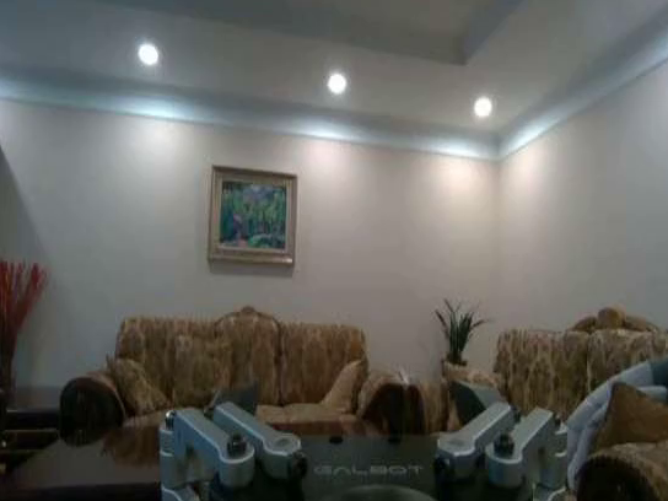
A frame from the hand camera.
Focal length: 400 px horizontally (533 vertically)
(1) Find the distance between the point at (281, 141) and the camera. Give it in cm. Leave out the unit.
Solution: 384
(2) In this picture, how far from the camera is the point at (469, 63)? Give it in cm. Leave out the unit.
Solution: 312
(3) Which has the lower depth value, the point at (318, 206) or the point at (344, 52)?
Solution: point at (344, 52)
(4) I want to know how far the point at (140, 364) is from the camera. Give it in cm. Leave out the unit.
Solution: 308
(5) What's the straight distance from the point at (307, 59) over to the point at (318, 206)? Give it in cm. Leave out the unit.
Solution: 105
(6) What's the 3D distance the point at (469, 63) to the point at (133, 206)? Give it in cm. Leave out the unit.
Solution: 295
